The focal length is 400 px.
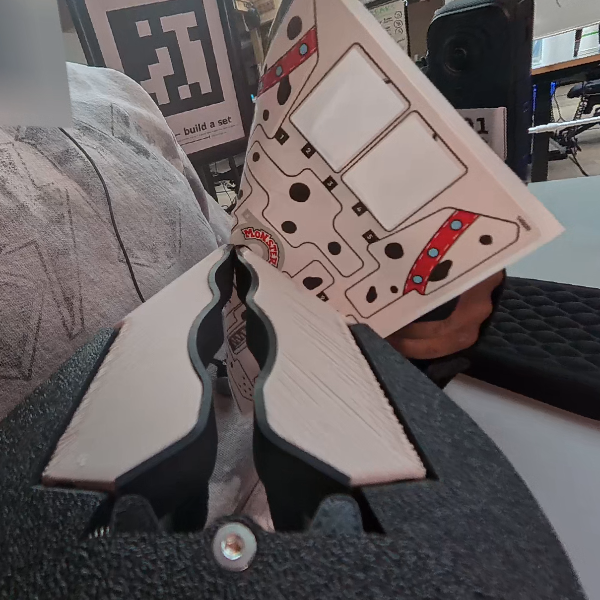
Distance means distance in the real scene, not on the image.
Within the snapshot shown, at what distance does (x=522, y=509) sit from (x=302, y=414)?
3.5cm

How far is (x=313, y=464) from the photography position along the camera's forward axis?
6.8cm

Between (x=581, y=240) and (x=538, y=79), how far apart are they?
2627 mm

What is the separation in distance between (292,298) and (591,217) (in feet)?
1.758

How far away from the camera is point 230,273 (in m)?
0.124

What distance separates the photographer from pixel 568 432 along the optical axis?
242 mm

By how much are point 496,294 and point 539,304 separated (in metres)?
0.110

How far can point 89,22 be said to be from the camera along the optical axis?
20.13 inches

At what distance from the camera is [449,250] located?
0.402 ft

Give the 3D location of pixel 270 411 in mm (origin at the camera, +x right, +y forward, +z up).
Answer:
(-6, 75, -21)

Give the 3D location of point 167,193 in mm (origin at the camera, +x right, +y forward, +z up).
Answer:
(-92, 260, 73)

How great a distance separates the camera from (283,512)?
11.9 centimetres

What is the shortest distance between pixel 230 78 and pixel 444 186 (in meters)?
0.652

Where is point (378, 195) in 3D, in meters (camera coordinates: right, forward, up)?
(0.022, 0.124, 0.031)

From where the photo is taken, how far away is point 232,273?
125 mm

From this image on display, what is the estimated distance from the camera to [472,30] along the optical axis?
206mm

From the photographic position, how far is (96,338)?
0.283 ft

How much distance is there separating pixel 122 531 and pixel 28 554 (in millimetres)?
12
